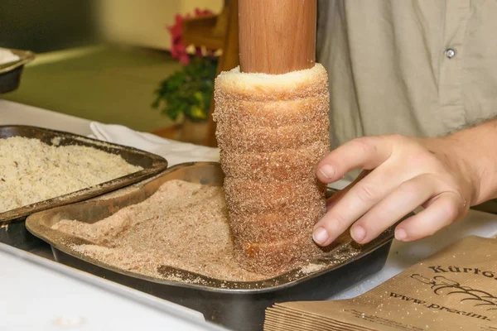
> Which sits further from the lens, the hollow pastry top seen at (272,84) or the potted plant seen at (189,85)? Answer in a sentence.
Looking at the potted plant seen at (189,85) and the hollow pastry top seen at (272,84), the one further back is the potted plant.
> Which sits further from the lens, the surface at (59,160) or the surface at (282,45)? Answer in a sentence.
Looking at the surface at (282,45) and the surface at (59,160), the one further back is the surface at (59,160).
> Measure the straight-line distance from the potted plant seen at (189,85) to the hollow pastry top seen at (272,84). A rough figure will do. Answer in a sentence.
A straight line from the potted plant seen at (189,85) to the hollow pastry top seen at (272,84) would be 201 cm long.
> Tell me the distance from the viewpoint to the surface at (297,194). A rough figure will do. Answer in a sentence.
The depth at the surface at (297,194) is 96 cm.
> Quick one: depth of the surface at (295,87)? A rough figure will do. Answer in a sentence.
Along the camera's viewing axis, the surface at (295,87) is 93 cm out.
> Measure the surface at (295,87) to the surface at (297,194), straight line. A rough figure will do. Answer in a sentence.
The distance separating the surface at (295,87) and the surface at (297,194) is roughly 10 cm.
